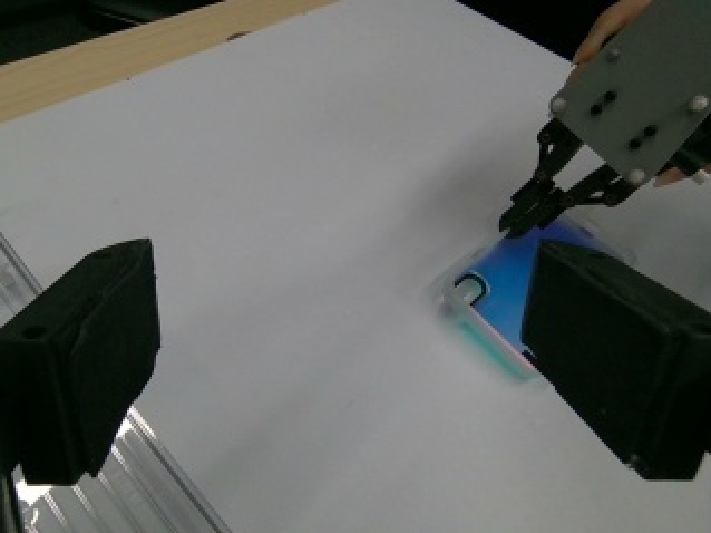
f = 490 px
Between pixel (54, 74) and pixel (444, 476), the one that lies farther from the camera is pixel (54, 74).
From pixel (636, 496) to pixel (382, 509) it is 13.2cm.
The range from the camera to pixel (446, 375) is 27.2cm.
From the lens, pixel (235, 364) is about 24.7cm away.
Pixel (382, 509) appears at a camera distance of 22.1cm.
Taking depth into account, pixel (446, 375) and pixel (85, 154) are 27.2cm apart.
